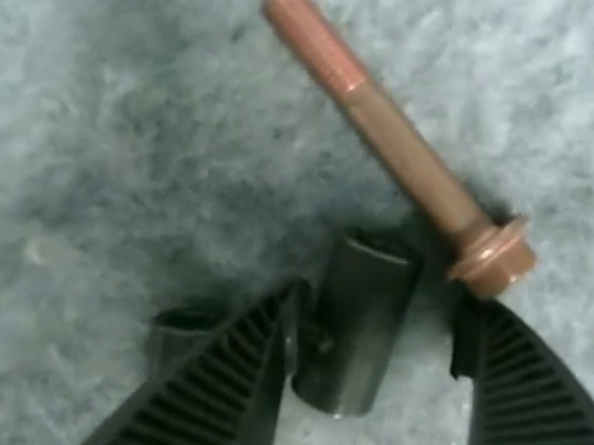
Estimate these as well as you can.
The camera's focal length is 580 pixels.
(1) Tell me the distance from the camera to the spot at 304,36. Tell me briefly.
Solution: 10.4 centimeters.
(2) Say the depth of the spot at 225,107. Tell me briefly.
Solution: 11.4 centimeters.
(3) Depth of the spot at 359,223 from the viewer? Tell me briefly.
Solution: Roughly 11.2 centimeters.
(4) depth check: the spot at 589,8 vs the spot at 224,160, which is farther
Answer in a sentence.
Solution: It would be the spot at 224,160.
(5) Any idea how far the spot at 224,160 is from the spot at 559,341? Answer in a sentence.
Solution: I get 7.3 centimeters.
(6) Work out how far the spot at 225,107 is from the spot at 572,90. Tell me briefly.
Solution: Looks like 6.5 centimeters.
(7) The spot at 359,223 is how far from the spot at 304,36? Tell me briefly.
Solution: Somewhere around 3.6 centimeters.
